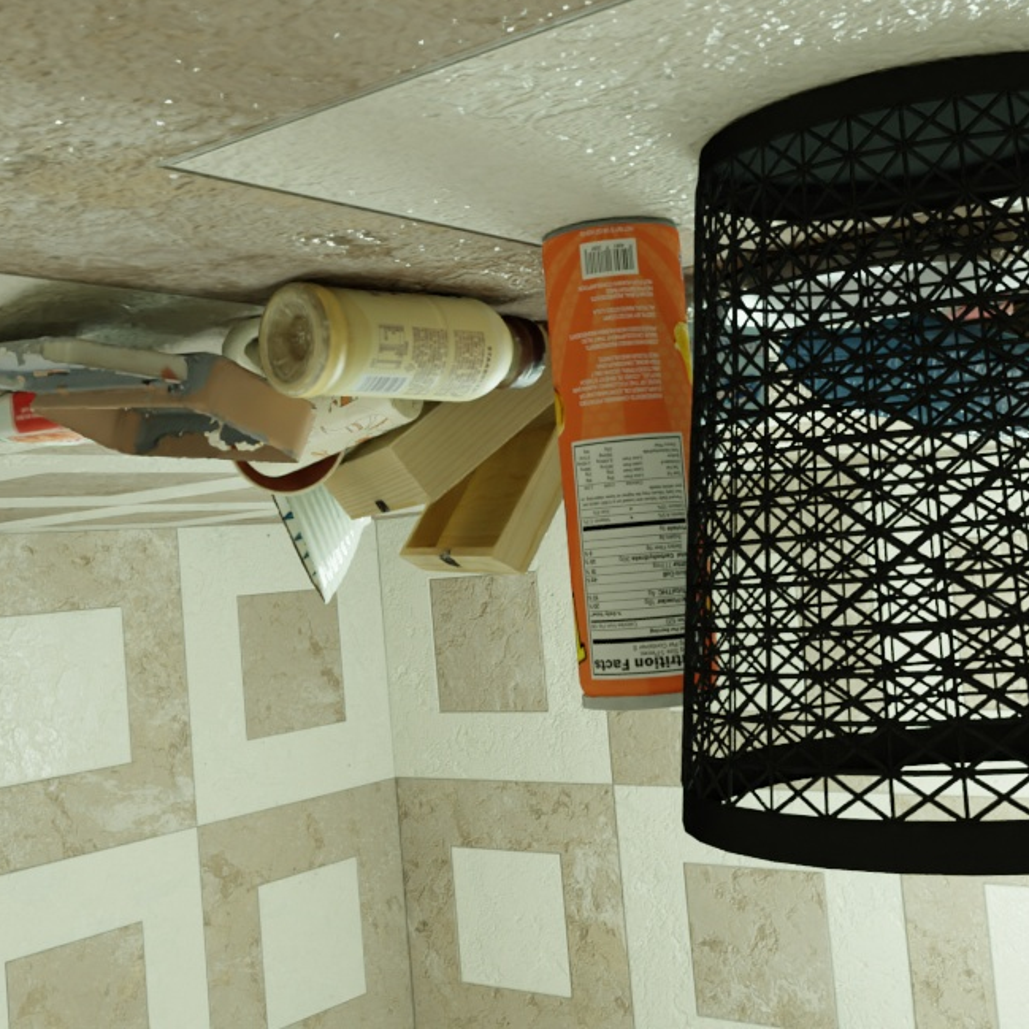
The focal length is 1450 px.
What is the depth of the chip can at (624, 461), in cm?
65.1
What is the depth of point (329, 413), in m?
0.80
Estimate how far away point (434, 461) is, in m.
0.93
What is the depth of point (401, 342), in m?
0.73
